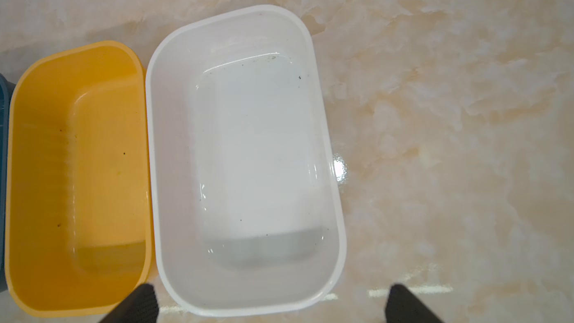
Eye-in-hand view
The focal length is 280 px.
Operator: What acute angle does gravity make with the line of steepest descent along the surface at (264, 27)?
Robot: 6°.
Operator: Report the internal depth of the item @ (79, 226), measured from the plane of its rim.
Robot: 63 millimetres.
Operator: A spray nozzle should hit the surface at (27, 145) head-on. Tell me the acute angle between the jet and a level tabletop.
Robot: 3°.
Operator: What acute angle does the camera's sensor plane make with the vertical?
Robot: 80°.
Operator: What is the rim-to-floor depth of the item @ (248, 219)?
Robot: 64 millimetres.
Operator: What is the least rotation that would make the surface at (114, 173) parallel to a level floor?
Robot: 0°.
